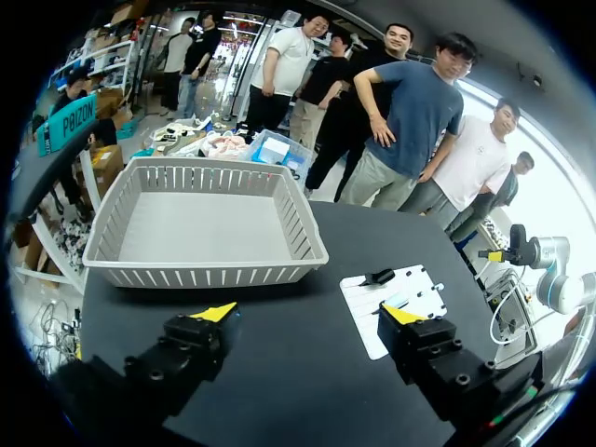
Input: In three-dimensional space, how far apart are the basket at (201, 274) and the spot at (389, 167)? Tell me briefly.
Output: I'd say 96.8 centimetres.
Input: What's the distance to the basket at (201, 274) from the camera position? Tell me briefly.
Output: The camera is 20.5 centimetres from the basket at (201, 274).
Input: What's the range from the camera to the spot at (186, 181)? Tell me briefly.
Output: 32.9 centimetres, roughly.
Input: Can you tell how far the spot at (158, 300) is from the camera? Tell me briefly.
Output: About 19.9 centimetres.
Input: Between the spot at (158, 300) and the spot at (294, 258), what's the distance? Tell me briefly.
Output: It's about 23.5 centimetres.
